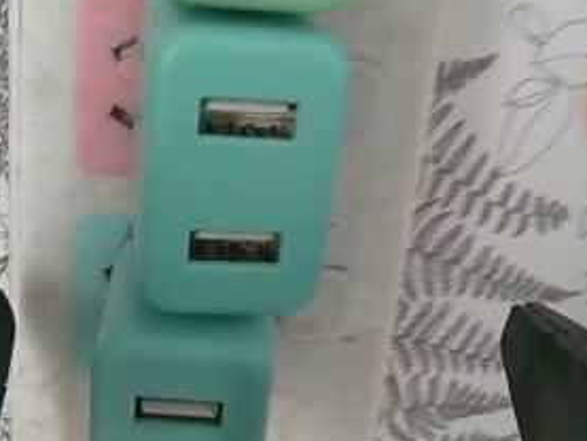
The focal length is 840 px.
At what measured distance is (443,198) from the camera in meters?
0.20

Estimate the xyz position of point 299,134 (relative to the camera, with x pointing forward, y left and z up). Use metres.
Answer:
(0.107, -0.001, 0.011)

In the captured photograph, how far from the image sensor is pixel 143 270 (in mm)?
112

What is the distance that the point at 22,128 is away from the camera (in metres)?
0.15

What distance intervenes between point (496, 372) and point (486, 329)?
1.4cm

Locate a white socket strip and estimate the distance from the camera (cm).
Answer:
[386, 130], 15.8 cm

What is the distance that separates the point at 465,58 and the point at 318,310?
0.07 metres

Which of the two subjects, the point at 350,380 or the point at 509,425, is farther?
the point at 509,425

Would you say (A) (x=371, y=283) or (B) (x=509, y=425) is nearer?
(A) (x=371, y=283)

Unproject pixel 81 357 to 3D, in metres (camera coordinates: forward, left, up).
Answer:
(0.165, 0.042, -0.027)

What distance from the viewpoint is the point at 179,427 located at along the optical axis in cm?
11.9

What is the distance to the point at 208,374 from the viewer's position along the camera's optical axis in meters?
0.12

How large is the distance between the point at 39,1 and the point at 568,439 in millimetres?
108

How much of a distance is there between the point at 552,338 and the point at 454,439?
0.358ft

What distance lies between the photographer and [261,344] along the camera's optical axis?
0.385 ft

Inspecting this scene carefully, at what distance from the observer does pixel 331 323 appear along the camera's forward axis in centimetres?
17.1

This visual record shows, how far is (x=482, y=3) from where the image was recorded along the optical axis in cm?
18.4
